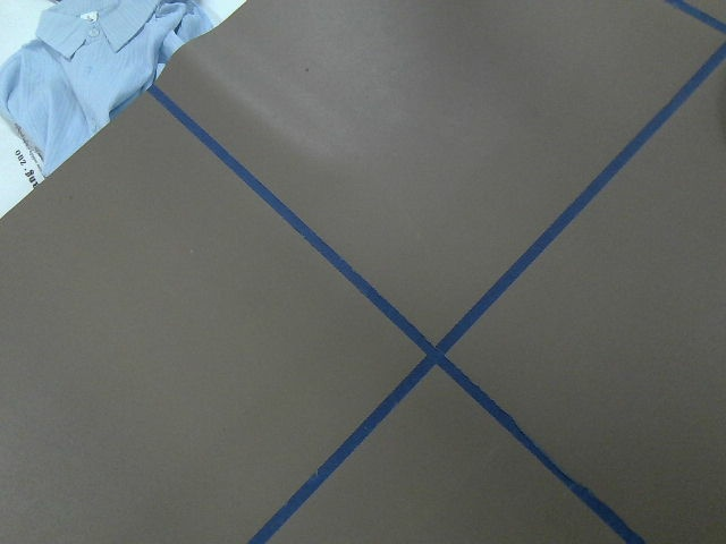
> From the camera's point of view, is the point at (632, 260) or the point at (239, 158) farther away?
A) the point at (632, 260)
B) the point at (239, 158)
B) the point at (239, 158)
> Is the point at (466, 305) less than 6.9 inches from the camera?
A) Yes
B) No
B) No
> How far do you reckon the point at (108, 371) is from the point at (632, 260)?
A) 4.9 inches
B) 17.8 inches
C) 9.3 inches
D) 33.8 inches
B) 17.8 inches
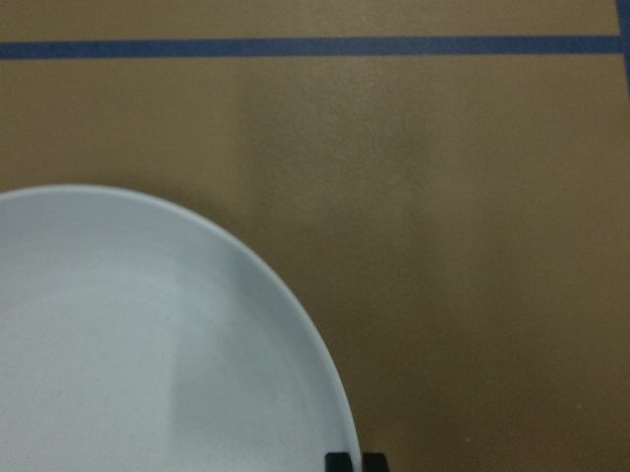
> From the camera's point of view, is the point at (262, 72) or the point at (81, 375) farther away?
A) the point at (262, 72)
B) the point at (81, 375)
A) the point at (262, 72)
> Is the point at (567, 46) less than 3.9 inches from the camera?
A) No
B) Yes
A) No
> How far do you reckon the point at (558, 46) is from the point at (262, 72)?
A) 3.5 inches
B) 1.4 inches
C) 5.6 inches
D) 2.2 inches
C) 5.6 inches
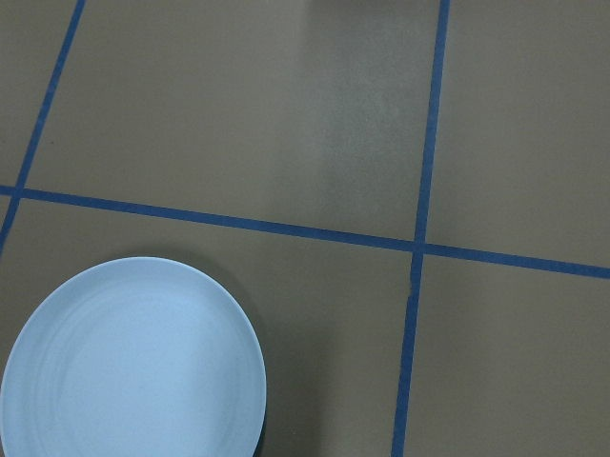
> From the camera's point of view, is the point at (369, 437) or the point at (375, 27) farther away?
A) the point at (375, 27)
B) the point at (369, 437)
A) the point at (375, 27)
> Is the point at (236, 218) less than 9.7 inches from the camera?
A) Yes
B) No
B) No
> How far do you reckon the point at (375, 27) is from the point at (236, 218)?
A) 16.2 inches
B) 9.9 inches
B) 9.9 inches
